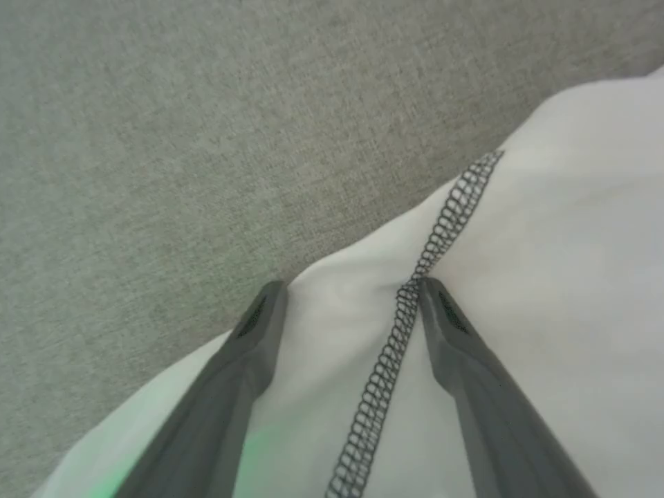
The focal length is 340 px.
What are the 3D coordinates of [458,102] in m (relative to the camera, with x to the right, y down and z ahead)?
(0.037, -0.043, 0.095)

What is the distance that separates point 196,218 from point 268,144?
33 mm

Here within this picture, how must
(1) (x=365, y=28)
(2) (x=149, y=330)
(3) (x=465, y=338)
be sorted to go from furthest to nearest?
(2) (x=149, y=330) → (1) (x=365, y=28) → (3) (x=465, y=338)

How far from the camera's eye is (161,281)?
0.386 ft

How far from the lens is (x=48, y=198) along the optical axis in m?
0.126

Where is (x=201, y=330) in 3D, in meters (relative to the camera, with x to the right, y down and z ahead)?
(-0.042, 0.026, 0.116)

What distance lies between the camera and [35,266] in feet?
0.421

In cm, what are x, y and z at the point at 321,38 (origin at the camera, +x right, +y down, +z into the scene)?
(-0.3, -6.5, 10.2)

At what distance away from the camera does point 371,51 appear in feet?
0.326

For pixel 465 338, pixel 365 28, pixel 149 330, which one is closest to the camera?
pixel 465 338

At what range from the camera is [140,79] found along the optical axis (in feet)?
0.381

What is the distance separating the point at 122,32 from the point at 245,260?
8.9 centimetres

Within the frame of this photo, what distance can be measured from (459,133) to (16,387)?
182 millimetres

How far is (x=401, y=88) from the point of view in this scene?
98 millimetres

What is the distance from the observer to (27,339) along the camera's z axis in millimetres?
131

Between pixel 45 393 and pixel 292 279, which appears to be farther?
pixel 45 393

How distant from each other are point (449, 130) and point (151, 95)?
97mm

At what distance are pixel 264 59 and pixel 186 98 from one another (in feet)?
0.094

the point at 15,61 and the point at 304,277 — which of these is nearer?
the point at 304,277

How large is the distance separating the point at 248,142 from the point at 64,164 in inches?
2.70

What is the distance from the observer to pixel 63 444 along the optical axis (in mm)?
132

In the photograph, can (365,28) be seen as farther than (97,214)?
No

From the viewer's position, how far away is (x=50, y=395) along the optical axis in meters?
0.131
